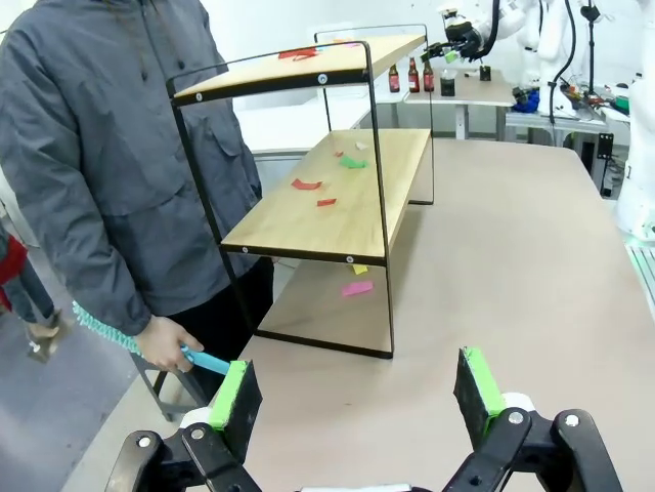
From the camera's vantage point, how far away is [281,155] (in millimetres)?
1208

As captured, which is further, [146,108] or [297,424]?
[146,108]

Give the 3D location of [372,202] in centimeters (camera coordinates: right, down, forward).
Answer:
(4.8, -6.1, 44.8)

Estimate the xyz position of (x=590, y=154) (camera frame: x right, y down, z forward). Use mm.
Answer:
(1587, -604, 1847)

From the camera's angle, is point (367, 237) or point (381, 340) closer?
point (367, 237)

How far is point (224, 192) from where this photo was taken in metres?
0.61

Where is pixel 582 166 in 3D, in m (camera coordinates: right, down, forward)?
(0.661, -0.226, 0.808)

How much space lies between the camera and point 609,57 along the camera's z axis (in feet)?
7.92

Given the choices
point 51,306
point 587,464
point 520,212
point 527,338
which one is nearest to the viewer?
point 587,464

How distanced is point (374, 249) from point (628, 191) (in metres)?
0.83

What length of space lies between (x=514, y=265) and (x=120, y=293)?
1.934ft

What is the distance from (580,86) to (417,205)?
2.31 metres

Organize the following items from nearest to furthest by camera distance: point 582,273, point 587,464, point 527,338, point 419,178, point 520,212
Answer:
point 587,464
point 527,338
point 582,273
point 520,212
point 419,178

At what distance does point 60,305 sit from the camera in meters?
2.03

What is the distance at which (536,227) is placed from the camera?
2.050 ft

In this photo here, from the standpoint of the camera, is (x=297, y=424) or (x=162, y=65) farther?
(x=162, y=65)

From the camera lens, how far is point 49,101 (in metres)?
0.33

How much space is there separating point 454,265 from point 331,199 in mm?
244

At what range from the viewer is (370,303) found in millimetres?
541

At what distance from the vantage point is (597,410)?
32.6cm

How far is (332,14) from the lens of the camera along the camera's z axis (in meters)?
2.71

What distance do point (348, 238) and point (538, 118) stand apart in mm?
1760

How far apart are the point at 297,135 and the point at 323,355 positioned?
0.98m
